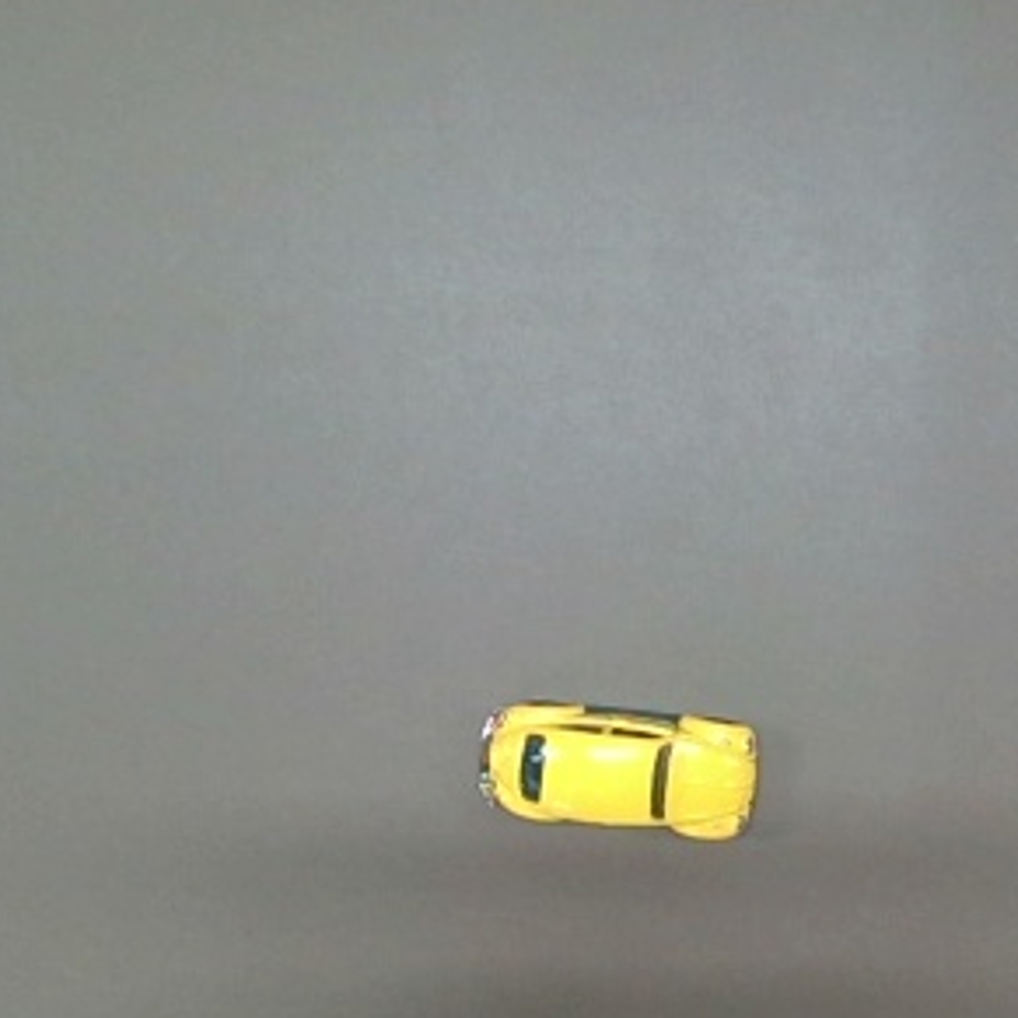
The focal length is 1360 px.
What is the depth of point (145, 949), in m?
0.556
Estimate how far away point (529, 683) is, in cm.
55.2
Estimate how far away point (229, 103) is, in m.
0.531
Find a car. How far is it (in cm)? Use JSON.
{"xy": [613, 767], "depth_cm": 51.8}
